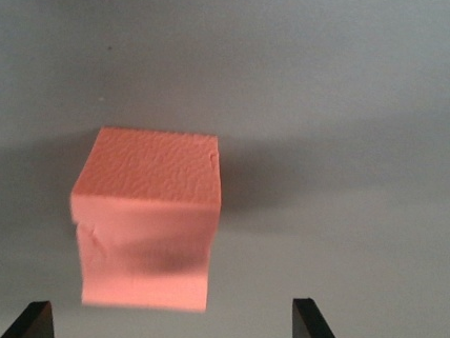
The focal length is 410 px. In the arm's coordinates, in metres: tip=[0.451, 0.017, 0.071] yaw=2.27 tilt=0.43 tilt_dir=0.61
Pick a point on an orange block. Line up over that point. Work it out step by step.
Orange block: at (147, 189)
Spot straight below the gripper: (177, 267)
Gap right in the picture ≈ -0.012 m
Gap up in the picture ≈ 0.035 m
Picture right, in the arm's axes = (cos(yaw), sin(yaw)) = (cos(2.27), sin(2.27)) = (-0.644, 0.765)
Picture up, in the arm's axes = (-sin(yaw), cos(yaw)) = (-0.765, -0.644)
Move = gap right · picture right + gap up · picture up = -0.012 · (-0.644, 0.765) + 0.035 · (-0.765, -0.644) = (-0.019, -0.032) m
Target = tip + move = (0.451, 0.017) + (-0.019, -0.032) = (0.432, -0.015) m
Distance to move = √((-0.019)² + (-0.032)²) = 0.037 m
Lined up before the move (within 0.02 m)? 0.037 ≥ 0.02, so no
